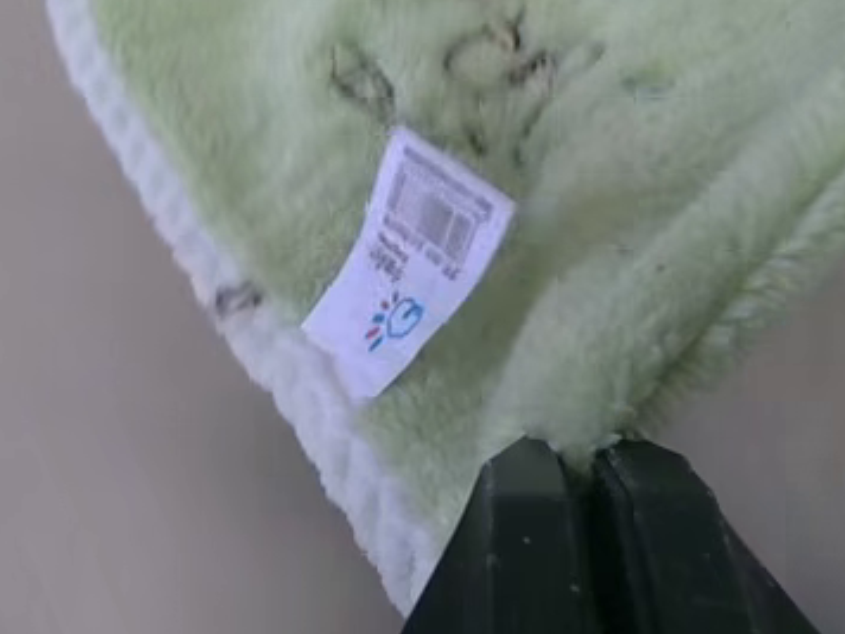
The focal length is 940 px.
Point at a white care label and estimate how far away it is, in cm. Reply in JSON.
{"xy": [409, 264], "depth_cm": 12.3}
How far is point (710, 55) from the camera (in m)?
0.144
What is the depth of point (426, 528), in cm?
11.7
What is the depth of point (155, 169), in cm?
14.9
